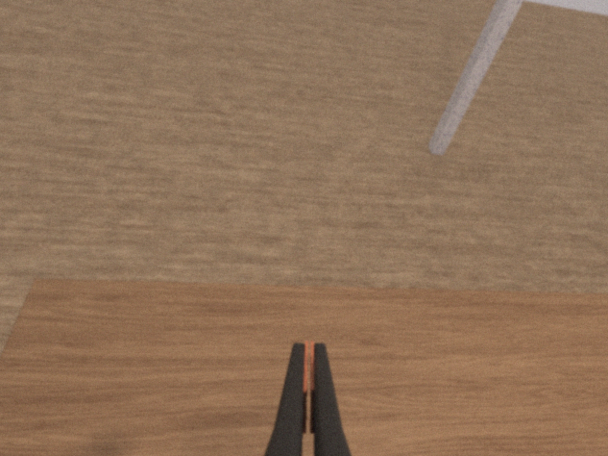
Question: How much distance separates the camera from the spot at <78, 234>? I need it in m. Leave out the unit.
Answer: 1.478

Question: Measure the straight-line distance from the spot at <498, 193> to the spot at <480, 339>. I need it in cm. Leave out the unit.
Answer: 163.0

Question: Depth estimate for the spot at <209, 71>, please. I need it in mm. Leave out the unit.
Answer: 2333

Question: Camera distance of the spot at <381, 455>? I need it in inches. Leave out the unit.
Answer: 18.3

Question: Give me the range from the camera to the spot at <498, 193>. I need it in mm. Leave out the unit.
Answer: 2003

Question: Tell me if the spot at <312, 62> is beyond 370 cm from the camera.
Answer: No

